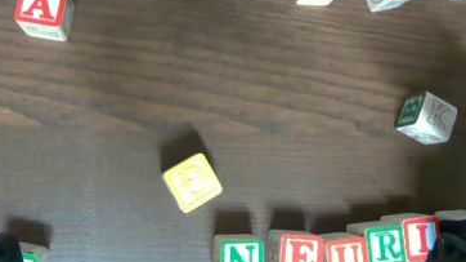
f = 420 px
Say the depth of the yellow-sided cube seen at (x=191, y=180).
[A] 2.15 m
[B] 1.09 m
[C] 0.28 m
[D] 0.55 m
[C]
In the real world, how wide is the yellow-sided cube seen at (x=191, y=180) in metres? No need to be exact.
0.03 m.
